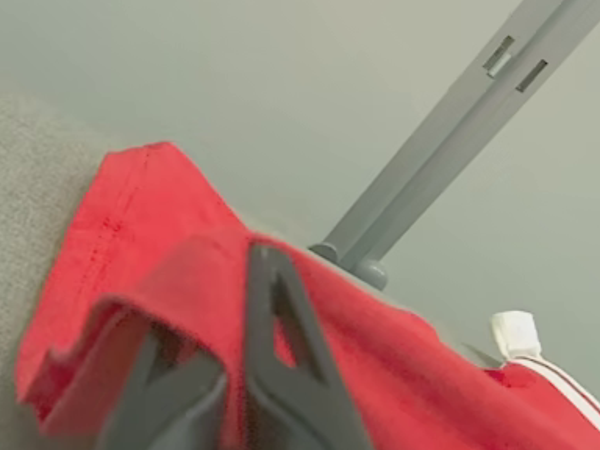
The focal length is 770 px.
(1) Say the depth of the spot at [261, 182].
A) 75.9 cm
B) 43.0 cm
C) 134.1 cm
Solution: A
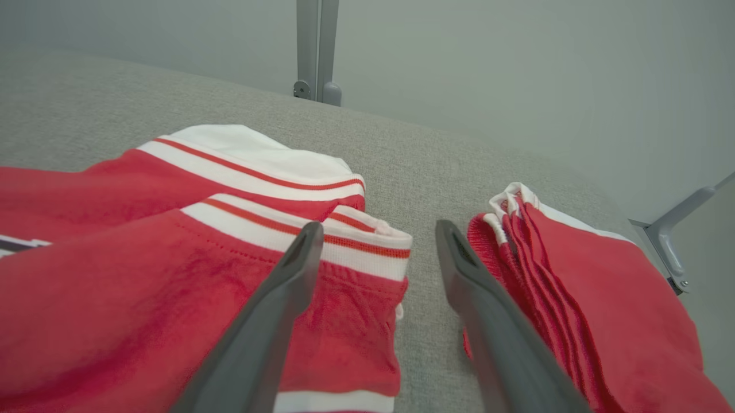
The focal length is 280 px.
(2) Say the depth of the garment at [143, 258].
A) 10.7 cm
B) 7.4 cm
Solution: A
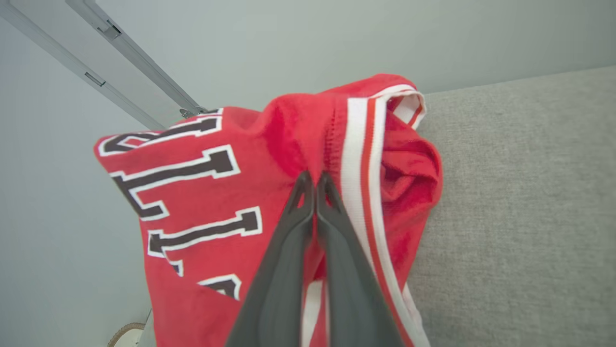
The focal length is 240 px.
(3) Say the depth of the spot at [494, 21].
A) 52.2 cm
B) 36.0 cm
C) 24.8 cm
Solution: B
